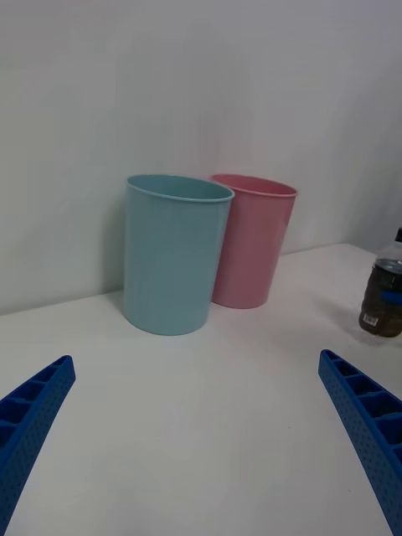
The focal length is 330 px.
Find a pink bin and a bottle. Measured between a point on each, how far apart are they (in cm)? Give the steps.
Pink bin: pixel (259, 219), depth ≈ 53.4 cm
Bottle: pixel (381, 307), depth ≈ 53.7 cm
Difference across the image ≈ 24.8 cm
Depth difference = 53.7 - 53.4 = 0.3 cm
Total distance = √(difference across the image² + depth difference²) = √(24.8² + 0.3²) = 24.8 cm
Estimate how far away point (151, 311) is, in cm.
47.9
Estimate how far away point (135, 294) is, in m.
0.483
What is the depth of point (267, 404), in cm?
39.1
